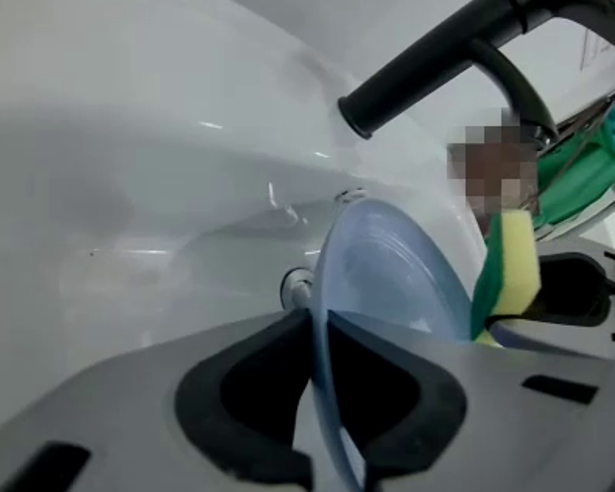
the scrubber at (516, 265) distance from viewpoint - 11.8 centimetres
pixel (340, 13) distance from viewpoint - 14.6 centimetres
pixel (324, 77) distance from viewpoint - 16.6 centimetres
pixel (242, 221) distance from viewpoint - 17.8 centimetres
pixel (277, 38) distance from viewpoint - 13.4 centimetres
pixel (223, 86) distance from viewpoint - 10.4 centimetres
